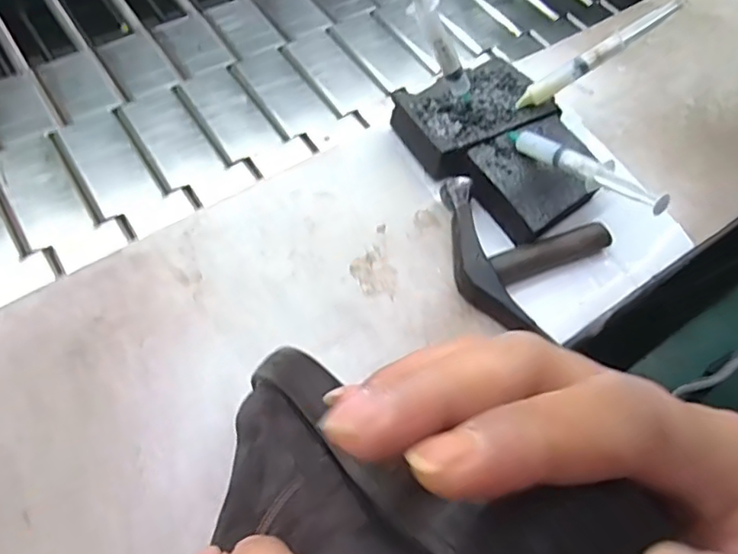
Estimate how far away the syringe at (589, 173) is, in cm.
43.3
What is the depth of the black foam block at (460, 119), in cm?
51.1
